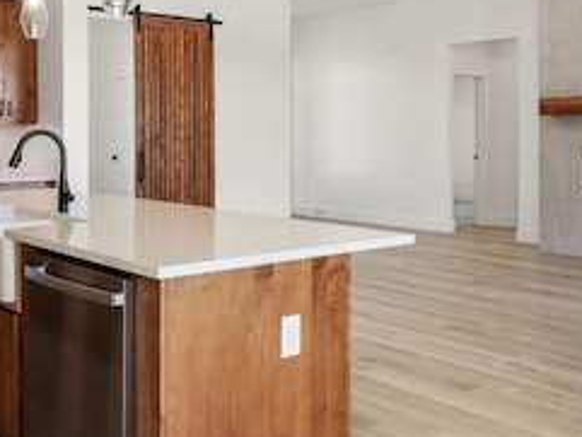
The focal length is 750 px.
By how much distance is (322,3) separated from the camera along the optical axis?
9.97 meters

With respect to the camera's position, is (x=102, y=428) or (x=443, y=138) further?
(x=443, y=138)

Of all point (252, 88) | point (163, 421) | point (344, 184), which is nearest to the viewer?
point (163, 421)

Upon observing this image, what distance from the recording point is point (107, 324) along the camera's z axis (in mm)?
2201

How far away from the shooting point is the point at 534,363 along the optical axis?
4510 mm

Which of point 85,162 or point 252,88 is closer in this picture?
point 85,162

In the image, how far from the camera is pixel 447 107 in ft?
31.6

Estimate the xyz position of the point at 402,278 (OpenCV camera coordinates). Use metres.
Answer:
(0.84, 0.47, 6.63)

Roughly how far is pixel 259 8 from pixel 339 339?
6.44 meters

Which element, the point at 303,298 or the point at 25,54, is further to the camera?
the point at 25,54

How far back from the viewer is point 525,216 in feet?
29.9

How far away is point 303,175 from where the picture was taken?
11204 mm

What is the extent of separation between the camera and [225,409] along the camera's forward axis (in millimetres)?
2262

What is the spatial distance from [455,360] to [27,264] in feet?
8.69

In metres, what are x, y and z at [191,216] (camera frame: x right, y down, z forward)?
(-0.41, -0.01, 3.02)

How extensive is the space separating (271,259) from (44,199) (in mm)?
1958

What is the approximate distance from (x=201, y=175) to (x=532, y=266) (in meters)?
3.15

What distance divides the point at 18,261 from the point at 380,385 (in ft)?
6.74

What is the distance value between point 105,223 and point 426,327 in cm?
287

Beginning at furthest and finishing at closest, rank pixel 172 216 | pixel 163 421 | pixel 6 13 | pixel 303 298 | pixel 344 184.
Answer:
pixel 344 184 → pixel 6 13 → pixel 172 216 → pixel 303 298 → pixel 163 421

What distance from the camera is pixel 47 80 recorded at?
5546 millimetres

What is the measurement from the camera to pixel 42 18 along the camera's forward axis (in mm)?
3673

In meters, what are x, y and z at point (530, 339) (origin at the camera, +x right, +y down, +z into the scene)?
(1.33, 0.68, 4.99)
